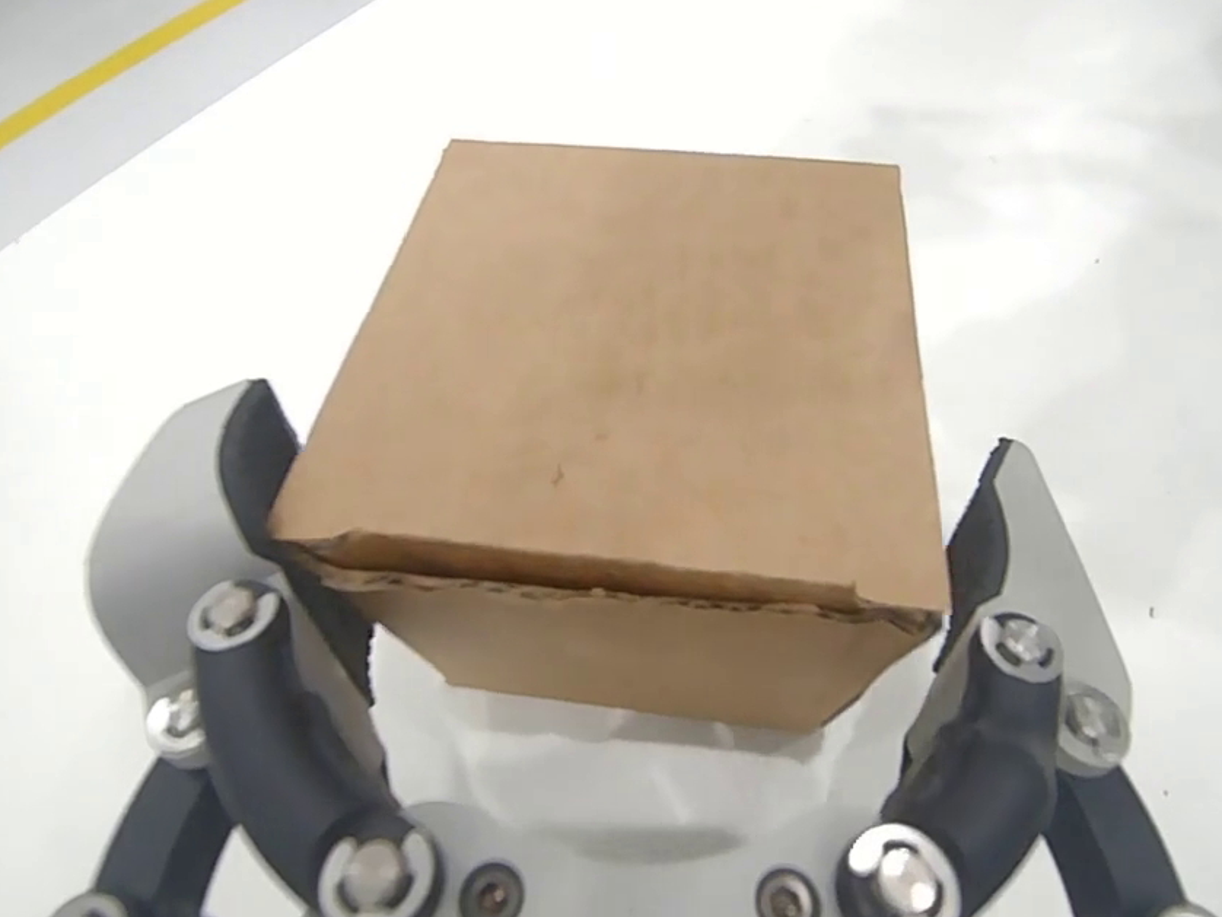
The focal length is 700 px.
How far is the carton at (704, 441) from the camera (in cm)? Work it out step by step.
Actual span ≈ 8.4 cm
Edge pixels: (319, 416), (931, 456)
Span in pixels = √((931 − 319)² + (456 − 416)²) = 613 px
Depth = focal length × actual span / span in pixels = 700 × 8.4 / 613 = 9.6 cm
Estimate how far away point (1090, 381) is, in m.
0.193
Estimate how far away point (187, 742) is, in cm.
7.8
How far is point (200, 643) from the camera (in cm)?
7.7
